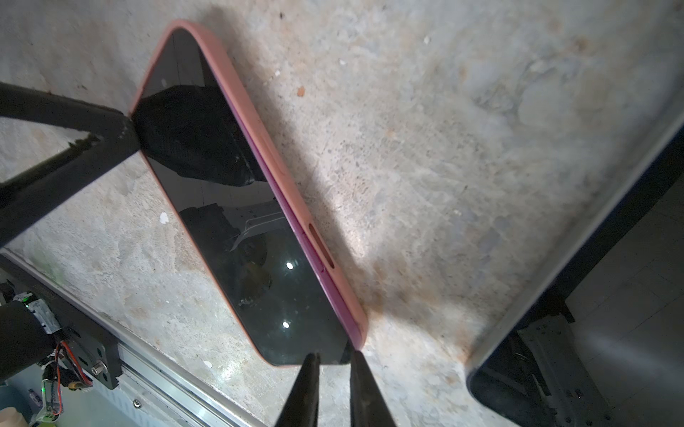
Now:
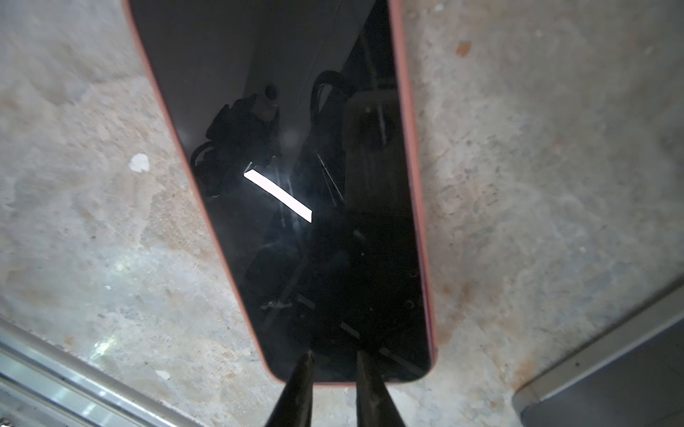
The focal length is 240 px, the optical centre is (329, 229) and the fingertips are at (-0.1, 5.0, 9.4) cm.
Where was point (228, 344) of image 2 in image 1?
[237, 336]
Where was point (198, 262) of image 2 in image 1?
[205, 276]
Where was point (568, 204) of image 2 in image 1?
[424, 176]
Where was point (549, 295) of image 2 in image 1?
[449, 261]
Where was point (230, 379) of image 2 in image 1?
[245, 365]
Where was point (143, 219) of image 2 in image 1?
[173, 253]
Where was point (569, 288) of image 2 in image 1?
[463, 251]
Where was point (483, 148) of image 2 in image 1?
[341, 151]
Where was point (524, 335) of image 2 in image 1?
[444, 303]
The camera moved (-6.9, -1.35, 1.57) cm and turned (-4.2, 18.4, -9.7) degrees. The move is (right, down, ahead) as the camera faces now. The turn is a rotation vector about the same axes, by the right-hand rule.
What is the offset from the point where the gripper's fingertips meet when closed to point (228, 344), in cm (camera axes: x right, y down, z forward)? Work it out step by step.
Same point in image 1: (237, 336)
Lens distortion: small
Corrected for the turn = (237, 336) rotated by (4.2, -18.4, 9.7) degrees = (117, 309)
Parallax in x = 117 - 228 = -111 px
Pixels from centre = 117 - 329 = -212 px
Depth = (focal length * move right - pixels from centre * move ahead) / parallax = (240 * (-6.9) - (-212) * 1.57) / (-111) = (-1656 - (-332.84)) / (-111) = -1323.16 / (-111) = 11.9 cm
Right of the camera ~ -5.0 cm
Down from the camera ~ 5.3 cm
Offset = (right, down, depth) - fingertips = (-5.0, 5.3, 11.9) - (-0.1, 5.0, 9.4) = (-4.9, 0.3, 2.5) cm
Between the fingers? no
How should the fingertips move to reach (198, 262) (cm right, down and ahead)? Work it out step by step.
Same point in image 1: (205, 276)
Lens distortion: small
Corrected for the turn = (205, 276) rotated by (4.2, -18.4, 9.7) degrees = (78, 233)
Parallax in x = 78 - 198 = -120 px
Pixels from centre = 78 - 329 = -251 px
Depth = (focal length * move right - pixels from centre * move ahead) / parallax = (240 * (-6.9) - (-251) * 1.57) / (-120) = (-1656 - (-394.07)) / (-120) = -1261.93 / (-120) = 10.5 cm
Right of the camera ~ -5.7 cm
Down from the camera ~ 1.3 cm
Offset = (right, down, depth) - fingertips = (-5.7, 1.3, 10.5) - (-0.1, 5.0, 9.4) = (-5.6, -3.7, 1.1) cm
Between the fingers? no
